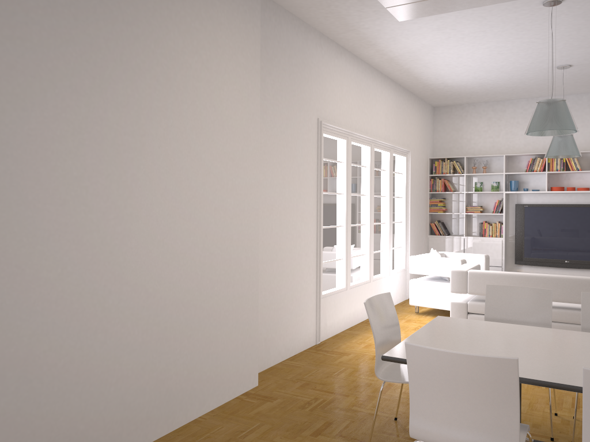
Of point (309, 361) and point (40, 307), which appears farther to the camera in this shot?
point (309, 361)

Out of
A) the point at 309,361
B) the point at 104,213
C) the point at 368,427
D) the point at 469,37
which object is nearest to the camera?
the point at 104,213

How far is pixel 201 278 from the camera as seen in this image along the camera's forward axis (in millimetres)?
3728

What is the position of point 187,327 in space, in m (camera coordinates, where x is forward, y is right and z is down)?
(3.60, -0.76, 0.83)

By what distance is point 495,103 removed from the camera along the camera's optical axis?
30.8 ft

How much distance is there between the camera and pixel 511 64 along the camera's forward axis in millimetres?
6976

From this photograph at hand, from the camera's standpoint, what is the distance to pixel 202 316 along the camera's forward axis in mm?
3738

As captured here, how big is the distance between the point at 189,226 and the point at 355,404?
189 centimetres

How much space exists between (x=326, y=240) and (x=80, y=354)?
3.58 m

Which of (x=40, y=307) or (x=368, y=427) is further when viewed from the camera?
(x=368, y=427)

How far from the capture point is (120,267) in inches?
121

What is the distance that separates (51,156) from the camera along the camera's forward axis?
8.78ft

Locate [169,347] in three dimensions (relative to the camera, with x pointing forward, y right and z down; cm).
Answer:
(345, -85, 93)

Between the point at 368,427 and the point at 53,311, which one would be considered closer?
the point at 53,311

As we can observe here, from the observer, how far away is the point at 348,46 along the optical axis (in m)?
6.25

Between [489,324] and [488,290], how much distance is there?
55 cm

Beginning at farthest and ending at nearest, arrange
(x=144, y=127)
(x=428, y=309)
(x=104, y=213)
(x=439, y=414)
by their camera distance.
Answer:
(x=428, y=309), (x=144, y=127), (x=104, y=213), (x=439, y=414)

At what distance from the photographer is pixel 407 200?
27.9 ft

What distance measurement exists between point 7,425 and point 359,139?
518 centimetres

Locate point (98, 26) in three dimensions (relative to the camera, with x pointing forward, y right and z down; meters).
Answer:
(2.93, -1.12, -1.06)

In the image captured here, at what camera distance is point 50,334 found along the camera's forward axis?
106 inches

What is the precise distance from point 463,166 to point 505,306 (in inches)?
238

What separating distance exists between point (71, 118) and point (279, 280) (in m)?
2.75
